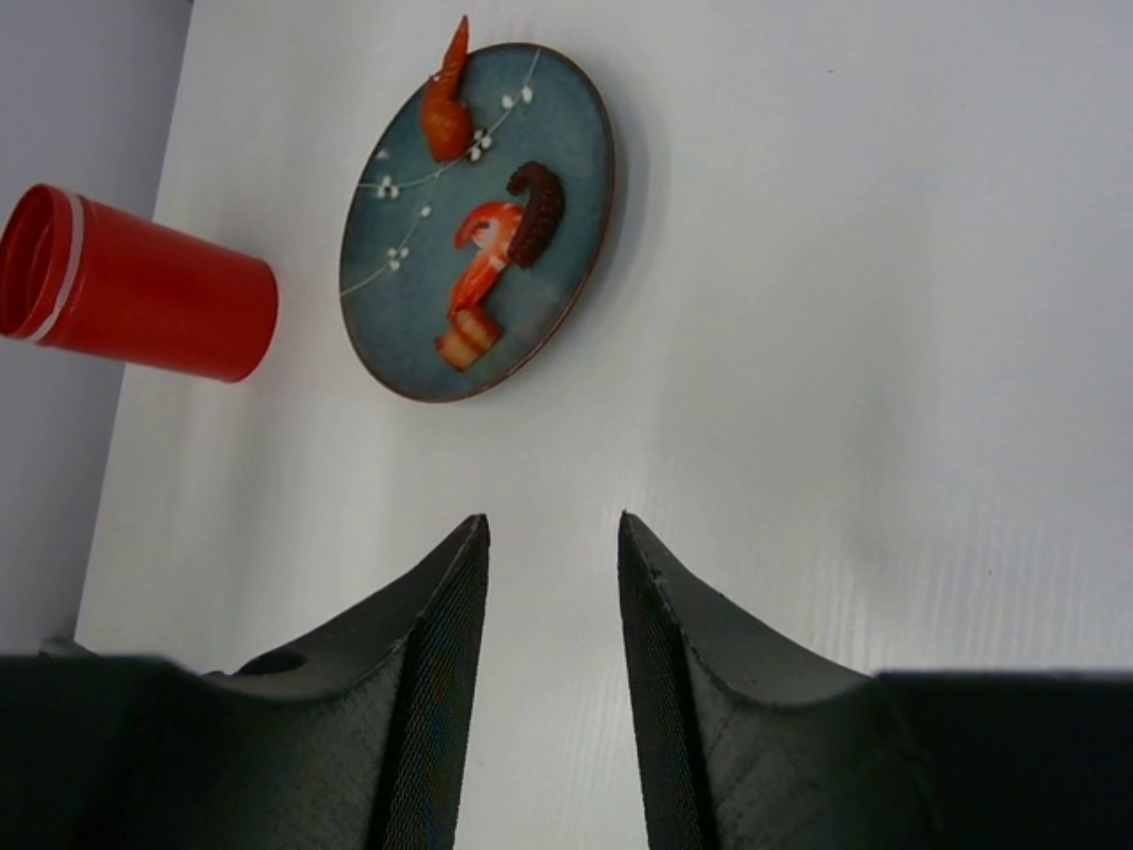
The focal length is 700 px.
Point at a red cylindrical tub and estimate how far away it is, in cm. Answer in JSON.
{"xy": [100, 282], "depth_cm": 43.7}
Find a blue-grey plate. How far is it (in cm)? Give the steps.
Position in the image: (537, 110)
Edge pixels: (393, 389), (559, 56)
Size in the image = sqrt((559 - 393)**2 + (389 - 56)**2) = 372 px
Real size ~ 20.7 cm
Depth = focal length * real size / size in the image = 700 * 20.7 / 372 = 39.0 cm
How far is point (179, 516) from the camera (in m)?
0.583
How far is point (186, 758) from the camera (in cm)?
3.6
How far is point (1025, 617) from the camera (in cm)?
24.0
